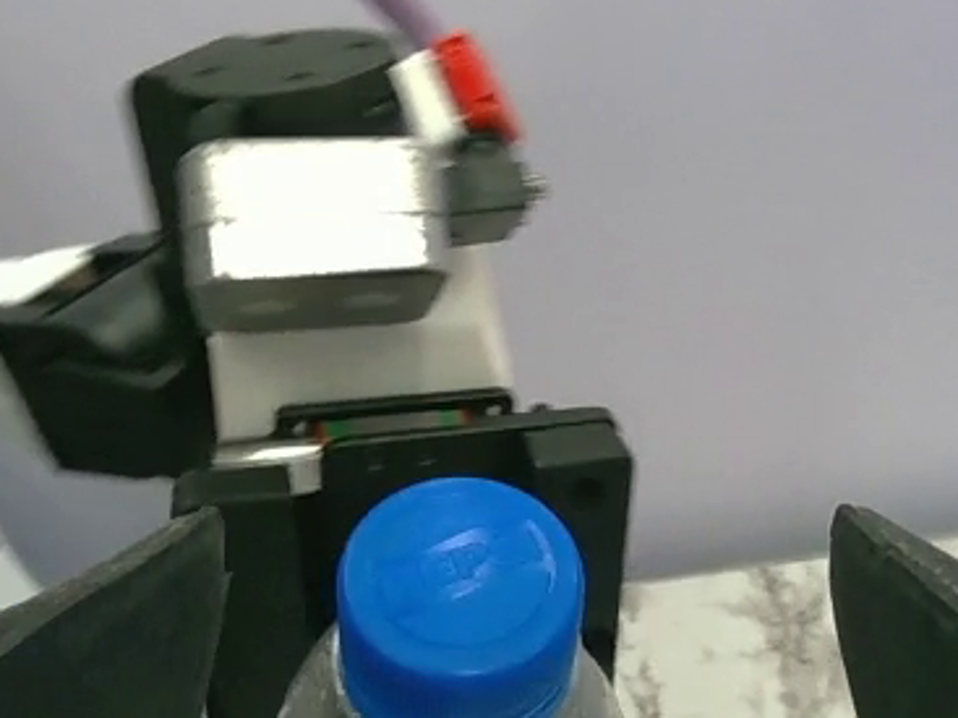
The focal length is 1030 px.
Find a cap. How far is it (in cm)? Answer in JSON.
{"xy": [458, 609], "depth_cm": 11.7}
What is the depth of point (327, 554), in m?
0.203
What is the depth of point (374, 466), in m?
0.197
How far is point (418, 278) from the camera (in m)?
0.169
